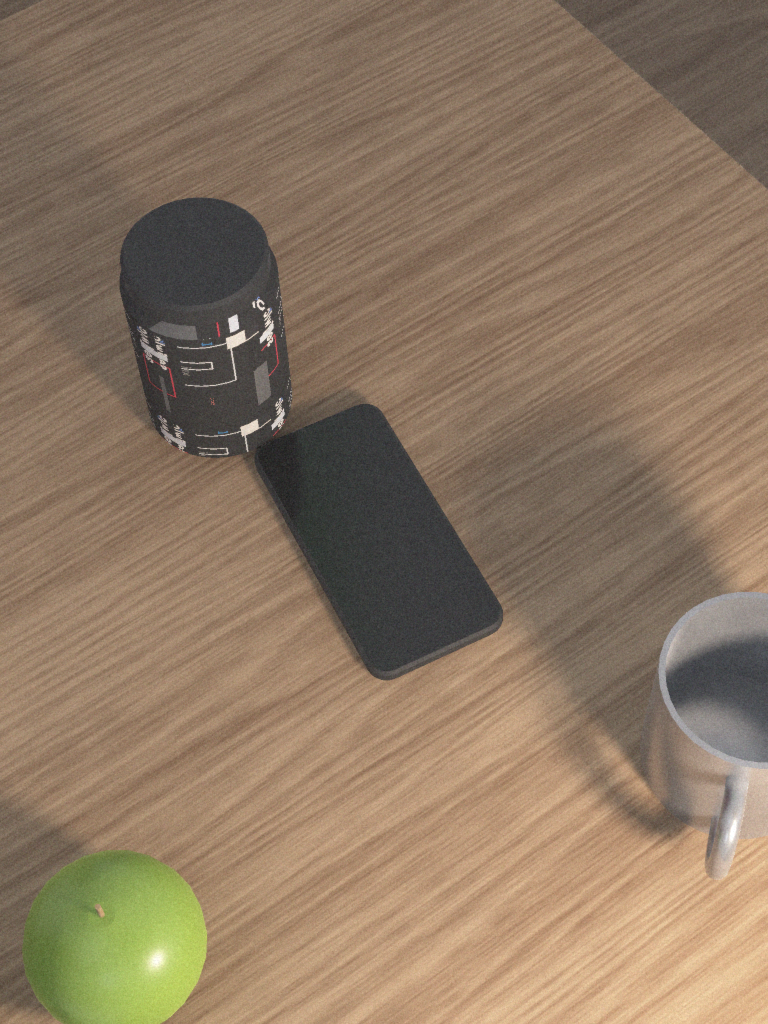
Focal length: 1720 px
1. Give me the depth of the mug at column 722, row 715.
roughly 84.3 centimeters
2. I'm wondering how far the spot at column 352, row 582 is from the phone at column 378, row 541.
roughly 2.8 centimeters
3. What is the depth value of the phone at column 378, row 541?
roughly 89.6 centimeters
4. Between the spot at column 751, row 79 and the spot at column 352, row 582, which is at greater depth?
the spot at column 751, row 79
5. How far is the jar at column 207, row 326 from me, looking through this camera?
roughly 84.0 centimeters
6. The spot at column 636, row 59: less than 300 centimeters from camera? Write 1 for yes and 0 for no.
1
